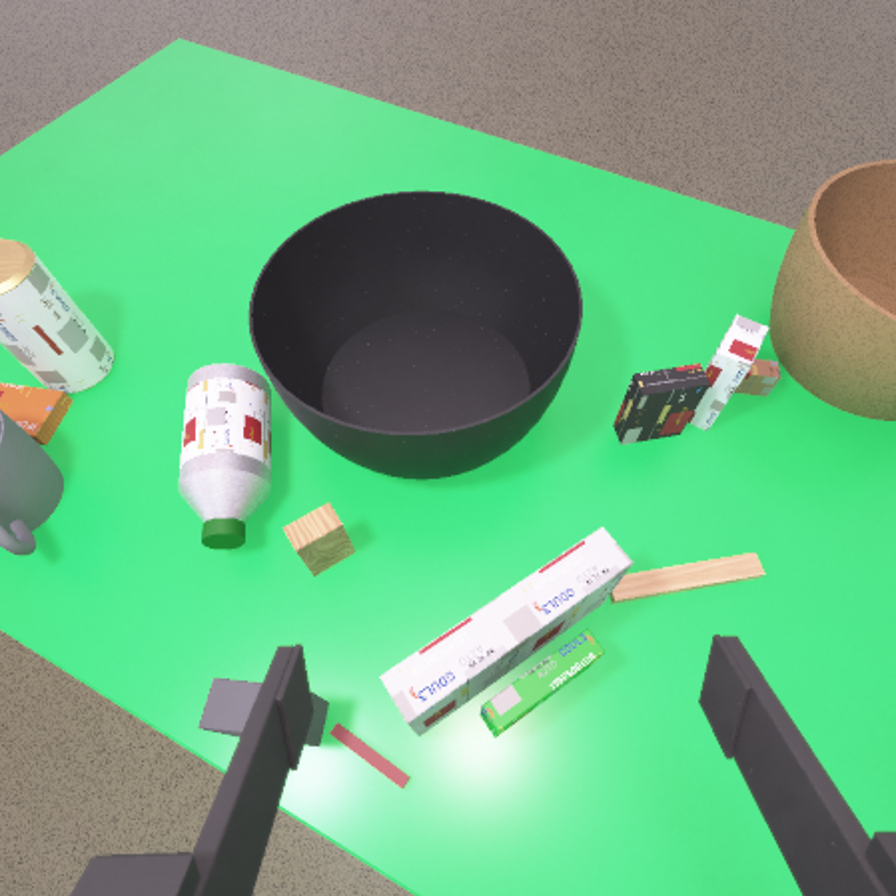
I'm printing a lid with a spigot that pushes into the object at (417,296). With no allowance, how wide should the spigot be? About 0.246 metres
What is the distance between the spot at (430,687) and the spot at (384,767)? About 0.100 metres
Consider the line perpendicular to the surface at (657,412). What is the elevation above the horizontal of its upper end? About 0 deg
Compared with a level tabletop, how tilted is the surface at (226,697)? About 0 deg
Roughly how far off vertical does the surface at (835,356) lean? About 9 deg
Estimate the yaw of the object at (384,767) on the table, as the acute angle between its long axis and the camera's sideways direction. About 34 deg
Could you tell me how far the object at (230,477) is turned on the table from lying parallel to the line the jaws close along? About 82 deg
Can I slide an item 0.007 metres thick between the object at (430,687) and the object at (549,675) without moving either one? Yes
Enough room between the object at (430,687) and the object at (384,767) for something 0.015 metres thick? Yes
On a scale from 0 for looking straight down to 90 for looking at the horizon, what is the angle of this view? About 32 deg
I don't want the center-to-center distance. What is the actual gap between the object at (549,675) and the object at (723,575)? About 0.044 metres
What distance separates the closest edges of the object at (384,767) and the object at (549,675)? About 0.060 metres
